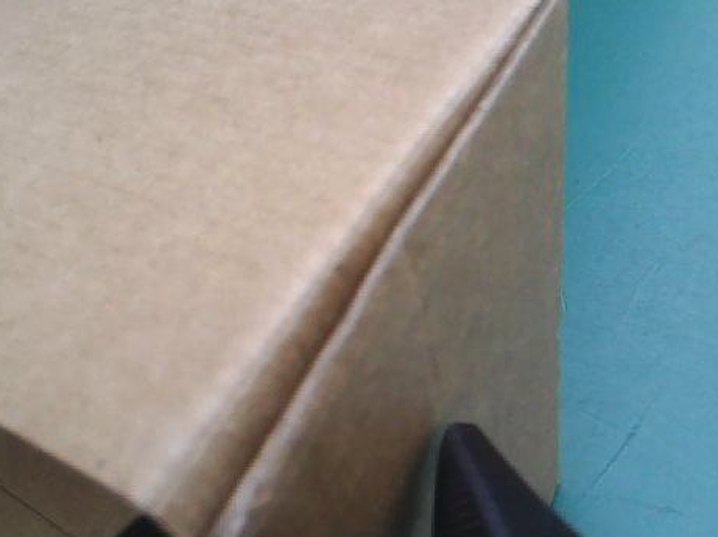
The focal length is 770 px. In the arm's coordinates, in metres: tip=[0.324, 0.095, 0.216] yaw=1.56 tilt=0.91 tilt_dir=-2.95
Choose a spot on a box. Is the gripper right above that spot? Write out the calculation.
Box: at (156, 173)
Where the gripper would land: (349, 477)
Gap right in the picture ≈ -0.013 m
Gap up in the picture ≈ 0.026 m
Picture right, in the arm's axes = (cos(yaw), sin(yaw)) = (cos(1.56), sin(1.56)) = (0.011, 1.000)
Picture up, in the arm's axes = (-sin(yaw), cos(yaw)) = (-1.000, 0.011)
Move = gap right × picture right + gap up × picture up = -0.013 × (0.011, 1.000) + 0.026 × (-1.000, 0.011) = (-0.026, -0.013) m
Goal = tip + move = (0.324, 0.095) + (-0.026, -0.013) = (0.298, 0.082) m
Distance to move = √((-0.026)² + (-0.013)²) = 0.029 m
Lined up (within 0.02 m)? 0.029 ≥ 0.02, so no
